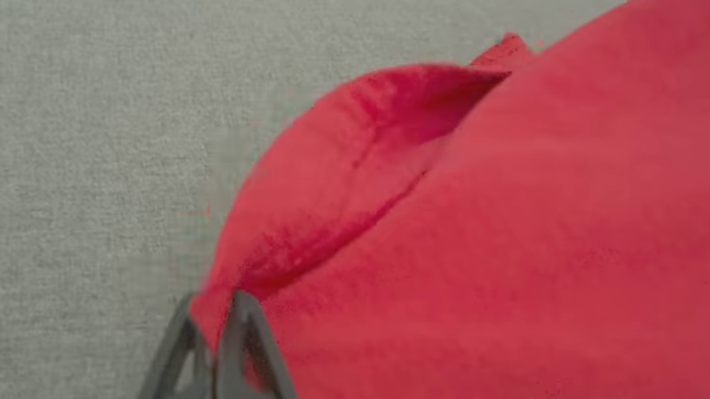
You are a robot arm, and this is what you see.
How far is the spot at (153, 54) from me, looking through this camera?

9.3 inches

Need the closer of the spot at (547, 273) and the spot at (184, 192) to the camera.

the spot at (547, 273)

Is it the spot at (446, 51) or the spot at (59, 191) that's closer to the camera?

the spot at (59, 191)

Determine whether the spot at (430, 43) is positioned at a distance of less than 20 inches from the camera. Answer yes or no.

yes

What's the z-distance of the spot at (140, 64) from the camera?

9.1 inches

